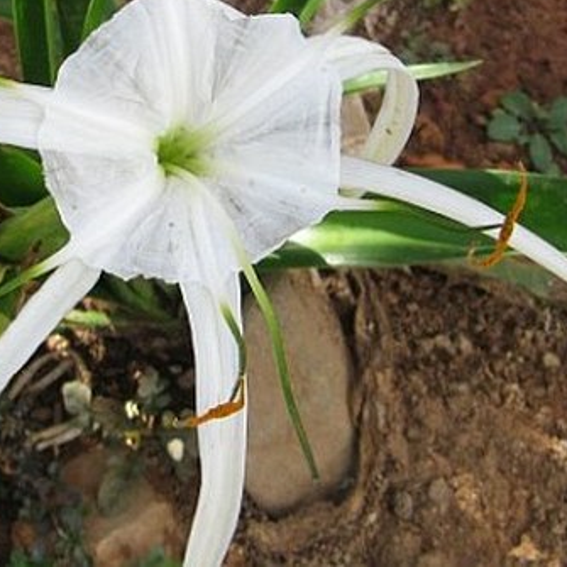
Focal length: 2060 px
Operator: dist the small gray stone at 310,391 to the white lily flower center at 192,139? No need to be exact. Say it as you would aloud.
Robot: two hundred eleven millimetres
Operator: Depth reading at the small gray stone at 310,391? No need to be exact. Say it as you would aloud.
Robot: six hundred sixty-two millimetres
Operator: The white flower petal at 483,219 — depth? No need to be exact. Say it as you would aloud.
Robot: four hundred ninety-five millimetres
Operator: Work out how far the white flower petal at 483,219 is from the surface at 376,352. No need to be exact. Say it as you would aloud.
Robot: one hundred eighty-two millimetres
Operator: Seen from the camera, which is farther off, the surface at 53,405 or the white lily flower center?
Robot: the surface at 53,405
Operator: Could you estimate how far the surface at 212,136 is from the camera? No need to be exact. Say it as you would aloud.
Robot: four hundred seventy-one millimetres
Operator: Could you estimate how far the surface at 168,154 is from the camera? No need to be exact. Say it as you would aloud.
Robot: four hundred seventy-one millimetres
